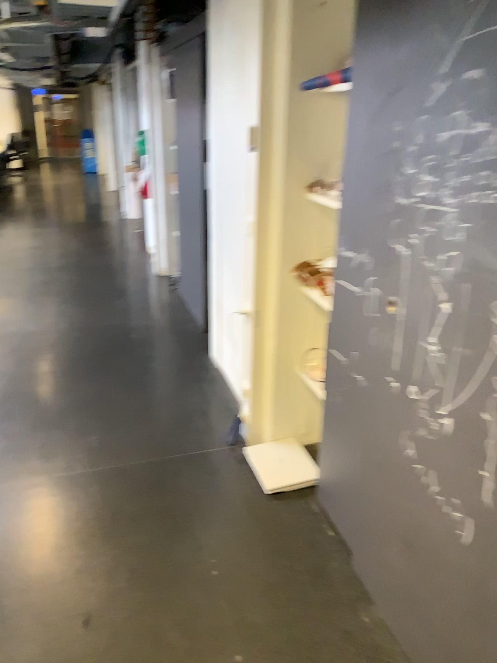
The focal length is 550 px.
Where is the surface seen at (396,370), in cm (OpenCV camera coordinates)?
(43, 13, 161)

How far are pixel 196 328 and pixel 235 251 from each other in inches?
53.0

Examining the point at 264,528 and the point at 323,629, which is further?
the point at 264,528

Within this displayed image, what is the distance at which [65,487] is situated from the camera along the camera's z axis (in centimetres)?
243

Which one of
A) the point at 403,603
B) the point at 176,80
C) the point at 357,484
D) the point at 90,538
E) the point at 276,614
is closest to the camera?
the point at 403,603

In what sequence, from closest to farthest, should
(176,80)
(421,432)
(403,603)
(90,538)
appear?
(421,432) → (403,603) → (90,538) → (176,80)

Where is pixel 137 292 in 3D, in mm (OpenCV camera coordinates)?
(-999, -286, 4973)

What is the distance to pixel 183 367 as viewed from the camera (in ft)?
11.8

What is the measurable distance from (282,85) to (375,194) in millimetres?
743

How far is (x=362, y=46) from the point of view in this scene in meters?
1.73

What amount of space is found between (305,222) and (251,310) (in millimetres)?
483

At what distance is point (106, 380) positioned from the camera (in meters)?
3.38

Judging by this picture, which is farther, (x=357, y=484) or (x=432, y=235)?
(x=357, y=484)

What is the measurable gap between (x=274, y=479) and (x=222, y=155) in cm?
177

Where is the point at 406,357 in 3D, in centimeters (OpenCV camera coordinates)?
(45, 9, 155)

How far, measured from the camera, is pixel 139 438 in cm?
281

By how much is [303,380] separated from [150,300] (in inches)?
98.3

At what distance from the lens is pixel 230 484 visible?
2.48 metres

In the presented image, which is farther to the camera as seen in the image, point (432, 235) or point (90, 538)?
point (90, 538)

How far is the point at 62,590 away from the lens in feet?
6.26

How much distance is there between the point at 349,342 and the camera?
196cm

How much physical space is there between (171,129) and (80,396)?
2.68 meters

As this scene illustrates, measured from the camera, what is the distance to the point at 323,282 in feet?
7.73
